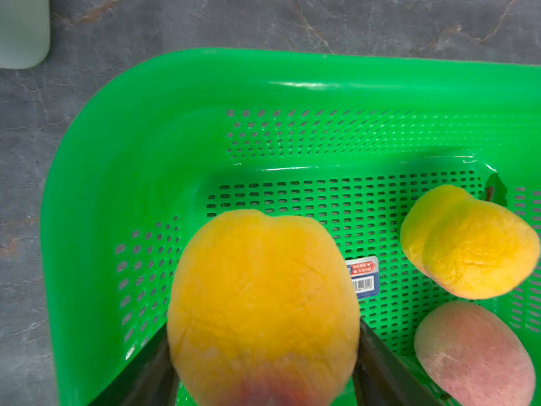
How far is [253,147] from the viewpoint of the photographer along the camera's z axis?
0.15m

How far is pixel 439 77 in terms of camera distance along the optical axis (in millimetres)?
104

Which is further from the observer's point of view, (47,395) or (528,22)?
(528,22)

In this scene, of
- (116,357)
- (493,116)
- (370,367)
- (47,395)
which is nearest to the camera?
(370,367)

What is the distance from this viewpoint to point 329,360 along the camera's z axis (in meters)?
0.07

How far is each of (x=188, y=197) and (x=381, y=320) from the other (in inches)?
8.09

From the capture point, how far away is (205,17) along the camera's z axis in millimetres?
169

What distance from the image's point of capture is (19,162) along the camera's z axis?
148 millimetres

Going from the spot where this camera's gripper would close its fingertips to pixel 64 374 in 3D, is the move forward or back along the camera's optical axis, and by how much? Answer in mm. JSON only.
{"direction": "back", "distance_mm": 17}

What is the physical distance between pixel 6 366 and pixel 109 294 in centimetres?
15.2

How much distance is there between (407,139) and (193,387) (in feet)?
0.61

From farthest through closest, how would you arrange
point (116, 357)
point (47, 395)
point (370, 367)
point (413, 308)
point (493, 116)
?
point (413, 308), point (47, 395), point (493, 116), point (116, 357), point (370, 367)

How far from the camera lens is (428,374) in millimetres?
200

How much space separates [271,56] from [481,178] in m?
0.26

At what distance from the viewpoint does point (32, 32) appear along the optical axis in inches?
5.01

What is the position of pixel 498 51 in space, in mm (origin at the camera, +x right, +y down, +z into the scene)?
(231, -144, 235)

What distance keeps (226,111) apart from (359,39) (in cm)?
17.1

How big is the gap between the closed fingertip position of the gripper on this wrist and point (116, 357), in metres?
0.07

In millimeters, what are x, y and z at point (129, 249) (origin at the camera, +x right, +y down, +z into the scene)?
(-66, 21, 104)

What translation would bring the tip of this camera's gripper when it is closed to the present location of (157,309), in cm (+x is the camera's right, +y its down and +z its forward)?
(-6.2, 0.7, 3.3)

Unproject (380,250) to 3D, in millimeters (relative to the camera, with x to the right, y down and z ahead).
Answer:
(102, 41, 213)

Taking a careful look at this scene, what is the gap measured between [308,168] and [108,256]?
0.490 feet

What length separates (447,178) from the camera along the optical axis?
225mm

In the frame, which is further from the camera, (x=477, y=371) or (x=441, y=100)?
(x=477, y=371)

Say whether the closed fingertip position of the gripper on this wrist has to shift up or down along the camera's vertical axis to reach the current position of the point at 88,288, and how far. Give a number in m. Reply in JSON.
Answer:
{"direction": "up", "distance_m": 0.019}

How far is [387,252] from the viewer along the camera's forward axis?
8.45 inches

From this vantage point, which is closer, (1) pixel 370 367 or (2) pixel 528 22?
(1) pixel 370 367
